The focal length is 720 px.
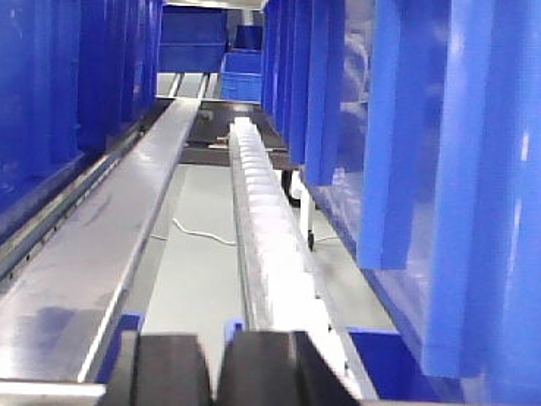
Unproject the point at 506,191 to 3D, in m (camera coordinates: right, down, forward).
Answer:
(0.062, -0.003, 0.198)

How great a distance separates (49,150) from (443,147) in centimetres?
35.0

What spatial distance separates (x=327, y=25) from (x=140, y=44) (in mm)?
477

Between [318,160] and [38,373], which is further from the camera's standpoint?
[318,160]

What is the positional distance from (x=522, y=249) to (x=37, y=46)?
1.121 ft

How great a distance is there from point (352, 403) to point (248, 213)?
40.4 centimetres

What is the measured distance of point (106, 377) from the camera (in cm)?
24.2

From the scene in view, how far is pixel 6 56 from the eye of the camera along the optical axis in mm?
380

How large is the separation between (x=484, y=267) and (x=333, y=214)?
213 mm

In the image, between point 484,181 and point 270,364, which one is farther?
point 484,181

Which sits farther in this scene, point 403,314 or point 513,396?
point 403,314

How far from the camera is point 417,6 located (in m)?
0.258

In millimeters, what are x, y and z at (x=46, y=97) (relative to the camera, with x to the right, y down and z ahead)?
(-149, -71, 473)

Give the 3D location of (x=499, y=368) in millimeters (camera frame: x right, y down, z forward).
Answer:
(62, 45, 206)

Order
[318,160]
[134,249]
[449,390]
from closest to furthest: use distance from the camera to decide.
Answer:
[449,390]
[134,249]
[318,160]

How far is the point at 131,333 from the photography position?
4.31 inches

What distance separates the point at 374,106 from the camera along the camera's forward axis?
0.935 ft

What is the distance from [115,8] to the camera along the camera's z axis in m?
0.678

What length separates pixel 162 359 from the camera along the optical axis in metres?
0.101

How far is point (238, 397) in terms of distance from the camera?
0.305ft

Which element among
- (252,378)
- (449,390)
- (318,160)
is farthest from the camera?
(318,160)

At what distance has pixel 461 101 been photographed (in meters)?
0.205

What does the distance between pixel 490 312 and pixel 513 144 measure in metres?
0.048
